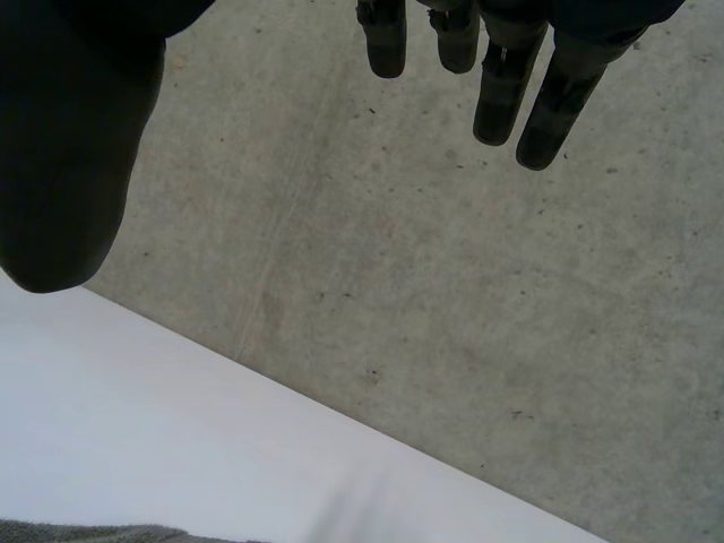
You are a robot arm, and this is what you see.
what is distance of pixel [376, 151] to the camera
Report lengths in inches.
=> ~24.8 inches.
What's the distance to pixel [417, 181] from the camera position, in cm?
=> ~61.8 centimeters.
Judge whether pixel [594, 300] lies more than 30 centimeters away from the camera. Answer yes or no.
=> Yes.
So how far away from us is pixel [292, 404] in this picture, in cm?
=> ~64.2 centimeters.
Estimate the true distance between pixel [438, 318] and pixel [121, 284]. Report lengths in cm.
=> ~53.1 centimeters.
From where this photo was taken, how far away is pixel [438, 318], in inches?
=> ~24.4 inches.
